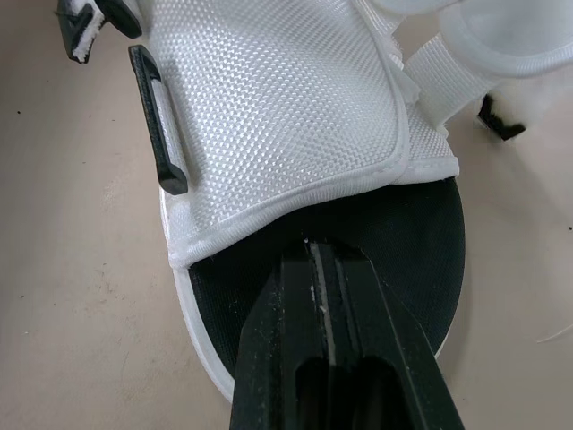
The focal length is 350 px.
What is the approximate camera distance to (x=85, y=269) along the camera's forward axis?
10.7 centimetres

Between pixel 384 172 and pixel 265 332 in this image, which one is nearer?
pixel 265 332

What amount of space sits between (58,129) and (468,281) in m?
0.157

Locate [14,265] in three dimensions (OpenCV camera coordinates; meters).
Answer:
(-0.083, 0.015, 0.105)

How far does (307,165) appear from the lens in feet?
0.277

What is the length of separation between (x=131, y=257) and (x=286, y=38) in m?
0.079

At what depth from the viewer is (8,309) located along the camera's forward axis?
9.9 centimetres

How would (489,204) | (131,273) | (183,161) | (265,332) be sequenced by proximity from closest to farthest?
(265,332) → (183,161) → (131,273) → (489,204)

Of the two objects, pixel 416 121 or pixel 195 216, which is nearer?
pixel 195 216

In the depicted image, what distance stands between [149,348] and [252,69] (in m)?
0.081

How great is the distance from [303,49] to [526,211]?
0.110 m

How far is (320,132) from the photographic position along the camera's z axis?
8.8cm

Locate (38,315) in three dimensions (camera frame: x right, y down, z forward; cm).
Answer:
(-7.2, 2.8, 9.9)

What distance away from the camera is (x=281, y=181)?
83 mm

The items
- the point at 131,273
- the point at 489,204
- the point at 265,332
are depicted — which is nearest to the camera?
the point at 265,332

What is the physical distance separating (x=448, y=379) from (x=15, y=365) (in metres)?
0.122

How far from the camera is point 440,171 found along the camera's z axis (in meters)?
0.121

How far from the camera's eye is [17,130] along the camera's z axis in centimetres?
12.8

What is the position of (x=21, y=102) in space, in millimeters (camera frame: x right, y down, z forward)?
(-103, -44, 134)

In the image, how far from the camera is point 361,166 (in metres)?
0.089

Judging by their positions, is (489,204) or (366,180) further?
(489,204)

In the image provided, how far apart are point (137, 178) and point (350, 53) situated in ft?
0.270

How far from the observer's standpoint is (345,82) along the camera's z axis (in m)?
0.096
